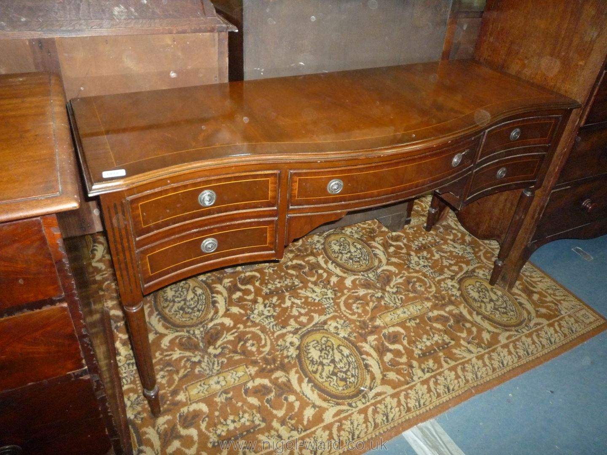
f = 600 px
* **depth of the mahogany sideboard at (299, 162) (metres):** 1.61
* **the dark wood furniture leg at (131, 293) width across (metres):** 0.06
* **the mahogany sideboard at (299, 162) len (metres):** 1.40
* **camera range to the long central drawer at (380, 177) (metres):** 1.75
